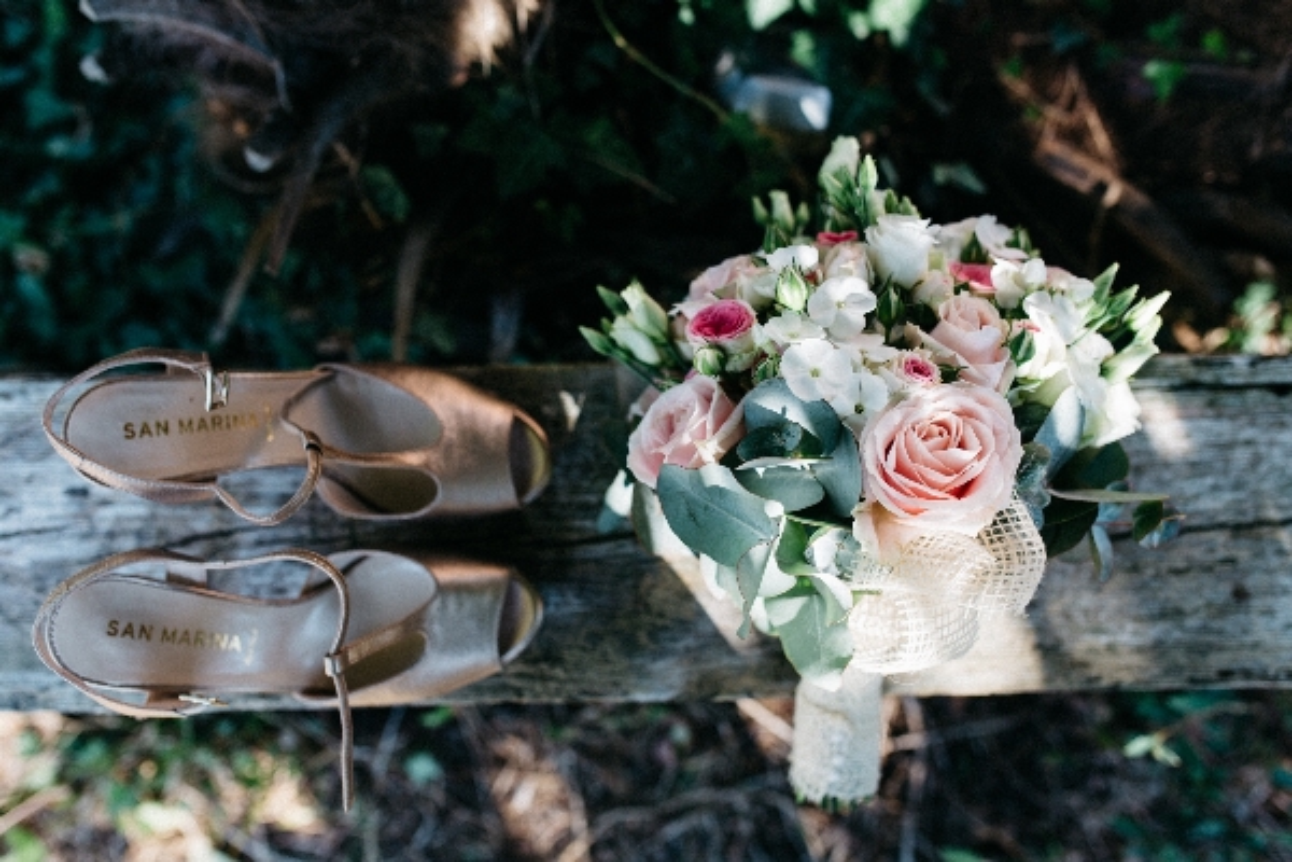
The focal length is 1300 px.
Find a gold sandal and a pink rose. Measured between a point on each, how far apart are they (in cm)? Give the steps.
Gold sandal: at (283, 641), depth ≈ 65.0 cm
Pink rose: at (942, 457), depth ≈ 45.3 cm
Difference across the image ≈ 30.0 cm
Depth difference = 65.0 - 45.3 = 19.7 cm
Total distance = sqrt(difference across the image^2 + depth difference^2) = sqrt(30.0^2 + 19.7^2) = 35.9 cm
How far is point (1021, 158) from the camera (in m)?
0.834
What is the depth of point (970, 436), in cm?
45.5
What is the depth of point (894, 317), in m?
0.502
